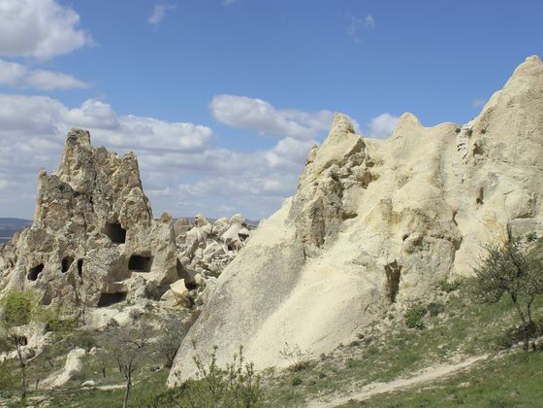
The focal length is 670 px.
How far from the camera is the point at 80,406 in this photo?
2500 cm

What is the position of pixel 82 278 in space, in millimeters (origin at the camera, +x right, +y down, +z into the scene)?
(-12679, 5000, 43835)

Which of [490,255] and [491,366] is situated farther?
[490,255]

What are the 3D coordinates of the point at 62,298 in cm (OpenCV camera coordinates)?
(-1358, 616, 4226)

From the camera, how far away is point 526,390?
15.7 m

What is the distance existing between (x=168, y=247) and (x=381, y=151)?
67.7ft

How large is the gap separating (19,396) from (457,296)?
18.5 m

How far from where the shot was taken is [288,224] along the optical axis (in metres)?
28.8

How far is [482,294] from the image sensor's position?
67.2ft

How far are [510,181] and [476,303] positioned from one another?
20.4ft

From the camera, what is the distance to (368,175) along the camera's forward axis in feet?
99.0

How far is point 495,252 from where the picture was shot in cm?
2066

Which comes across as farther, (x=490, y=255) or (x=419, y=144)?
(x=419, y=144)

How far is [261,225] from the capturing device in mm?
29710

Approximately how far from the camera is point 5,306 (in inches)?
1521

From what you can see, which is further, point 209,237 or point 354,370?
point 209,237

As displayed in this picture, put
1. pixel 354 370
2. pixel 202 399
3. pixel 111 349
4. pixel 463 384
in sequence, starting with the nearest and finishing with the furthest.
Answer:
1. pixel 202 399
2. pixel 463 384
3. pixel 354 370
4. pixel 111 349

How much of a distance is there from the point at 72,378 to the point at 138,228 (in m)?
16.0

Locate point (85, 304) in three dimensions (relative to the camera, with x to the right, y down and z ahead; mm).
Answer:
(-12223, 6622, 42928)

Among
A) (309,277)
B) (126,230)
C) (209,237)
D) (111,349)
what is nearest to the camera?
(309,277)

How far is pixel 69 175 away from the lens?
1844 inches

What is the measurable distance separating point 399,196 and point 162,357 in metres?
13.6

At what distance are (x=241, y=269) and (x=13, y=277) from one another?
75.7 feet
